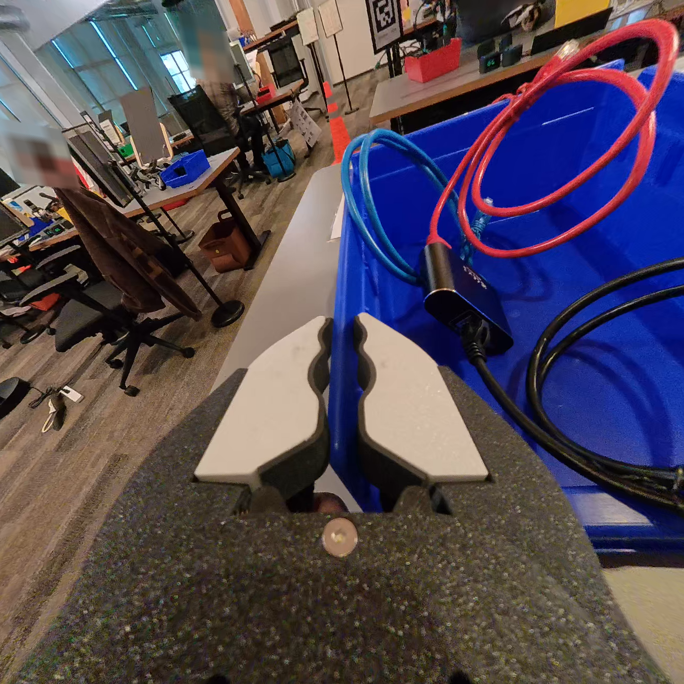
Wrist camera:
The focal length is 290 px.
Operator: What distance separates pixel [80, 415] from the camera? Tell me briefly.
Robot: The photo places pixel [80, 415] at a depth of 5.8 feet.
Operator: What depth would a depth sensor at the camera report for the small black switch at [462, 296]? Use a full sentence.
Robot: Along the camera's viewing axis, the small black switch at [462, 296] is 0.6 feet out.
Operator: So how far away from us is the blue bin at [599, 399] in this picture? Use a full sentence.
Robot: The camera sees the blue bin at [599, 399] at a depth of 0.6 feet.
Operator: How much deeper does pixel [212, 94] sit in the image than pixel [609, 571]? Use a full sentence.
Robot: How much farther pixel [212, 94] is than pixel [609, 571] from the camera: 9.1 feet.
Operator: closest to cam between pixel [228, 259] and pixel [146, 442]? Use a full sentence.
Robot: In the comparison between pixel [228, 259] and pixel [146, 442], the closer to the camera is pixel [146, 442].
